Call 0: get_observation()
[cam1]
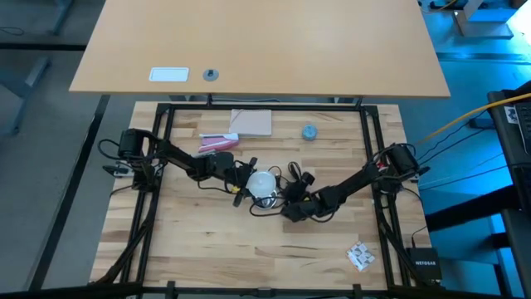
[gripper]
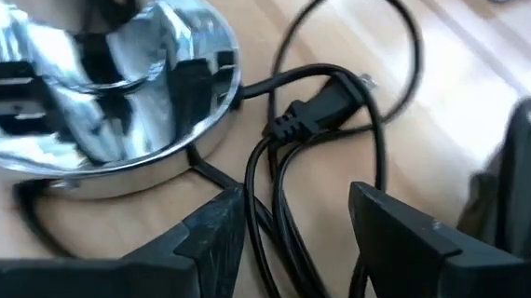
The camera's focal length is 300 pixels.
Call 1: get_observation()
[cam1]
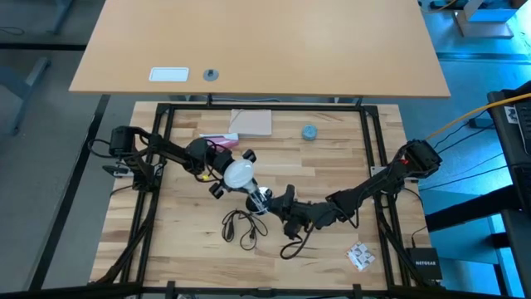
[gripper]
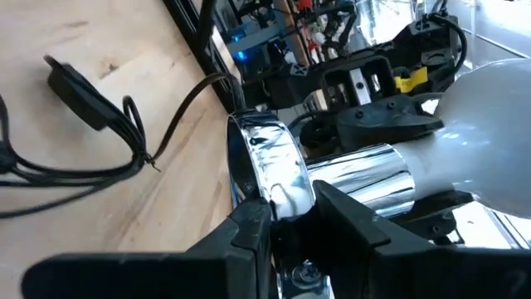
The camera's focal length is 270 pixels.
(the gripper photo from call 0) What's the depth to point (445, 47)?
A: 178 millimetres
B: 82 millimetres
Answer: A
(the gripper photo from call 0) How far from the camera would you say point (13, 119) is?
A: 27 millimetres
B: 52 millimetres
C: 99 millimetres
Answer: C
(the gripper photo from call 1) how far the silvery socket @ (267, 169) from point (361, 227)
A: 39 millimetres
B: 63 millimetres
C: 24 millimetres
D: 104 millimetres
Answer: A
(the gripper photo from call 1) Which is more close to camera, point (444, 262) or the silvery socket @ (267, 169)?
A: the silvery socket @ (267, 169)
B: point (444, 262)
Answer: B
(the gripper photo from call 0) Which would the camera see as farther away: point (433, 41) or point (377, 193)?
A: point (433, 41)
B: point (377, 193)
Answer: A
